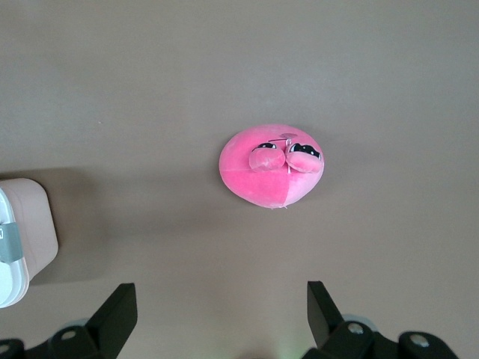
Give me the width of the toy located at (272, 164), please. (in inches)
6.1 inches

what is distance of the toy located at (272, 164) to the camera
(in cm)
40.4 centimetres

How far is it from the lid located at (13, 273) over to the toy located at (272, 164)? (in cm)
48.1 centimetres

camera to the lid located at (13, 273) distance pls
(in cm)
49.5 centimetres

